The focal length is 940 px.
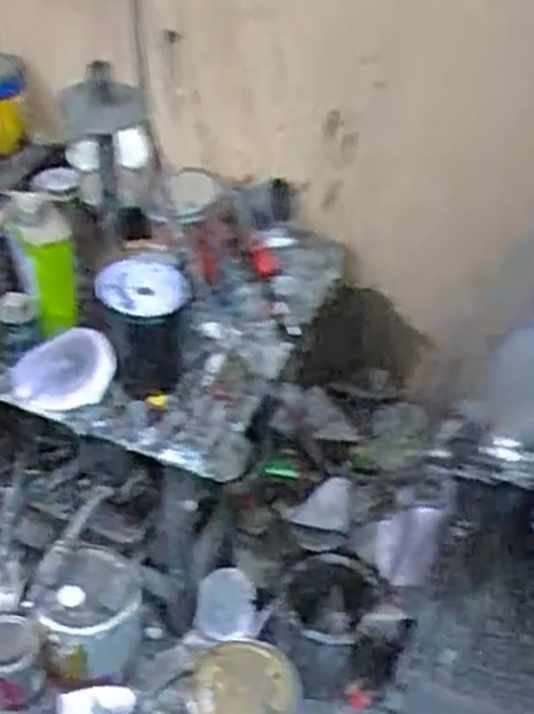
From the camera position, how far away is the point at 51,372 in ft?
3.989

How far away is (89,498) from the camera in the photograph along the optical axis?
1444mm

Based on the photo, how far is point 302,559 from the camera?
57.83 inches

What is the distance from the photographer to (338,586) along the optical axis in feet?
4.757

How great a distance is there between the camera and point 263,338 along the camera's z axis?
1.266m

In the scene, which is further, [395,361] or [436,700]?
[395,361]

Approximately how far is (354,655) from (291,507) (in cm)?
25.0

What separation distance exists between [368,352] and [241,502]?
0.319m

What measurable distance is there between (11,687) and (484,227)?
3.320ft

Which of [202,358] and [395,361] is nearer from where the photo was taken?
[202,358]

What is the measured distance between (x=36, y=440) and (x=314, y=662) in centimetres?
56.9

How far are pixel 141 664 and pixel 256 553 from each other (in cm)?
28.3

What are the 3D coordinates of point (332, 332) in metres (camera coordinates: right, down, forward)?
(0.103, -0.034, 1.542)

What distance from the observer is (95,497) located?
4.704ft

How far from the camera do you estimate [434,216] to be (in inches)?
56.78

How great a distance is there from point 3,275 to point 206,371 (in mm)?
290

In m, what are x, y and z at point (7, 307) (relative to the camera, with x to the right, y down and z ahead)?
(-0.305, -0.056, 1.116)

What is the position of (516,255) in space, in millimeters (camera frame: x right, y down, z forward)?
(359, -140, 1427)

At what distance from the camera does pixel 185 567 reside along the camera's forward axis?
1457 mm
